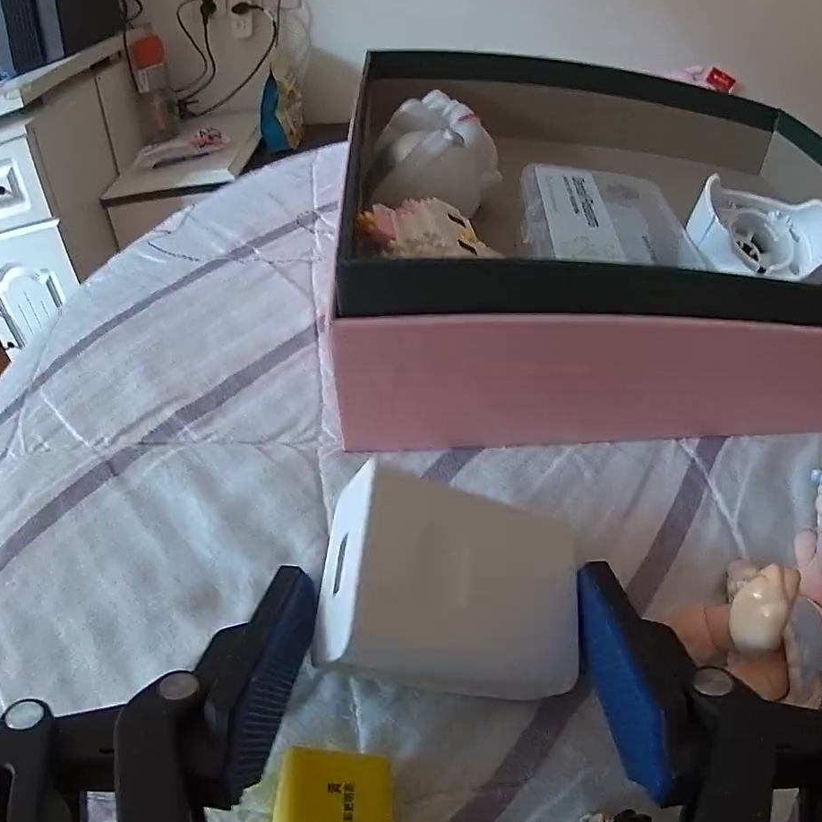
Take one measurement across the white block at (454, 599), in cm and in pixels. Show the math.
Real span ≈ 3.8 cm
Opposite edges: (435, 688), (477, 496)
Apparent span = √((477 - 435)² + (688 - 496)²) = 197 px
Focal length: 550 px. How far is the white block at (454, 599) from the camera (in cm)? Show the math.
Distance = focal length × real span / apparent span = 550 × 3.8 / 197 = 10.6 cm
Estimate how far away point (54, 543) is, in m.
0.120
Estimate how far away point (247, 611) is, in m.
0.117
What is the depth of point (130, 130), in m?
0.927
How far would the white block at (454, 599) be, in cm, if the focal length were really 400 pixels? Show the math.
Distance = focal length × real span / apparent span = 400 × 3.8 / 197 = 7.7 cm
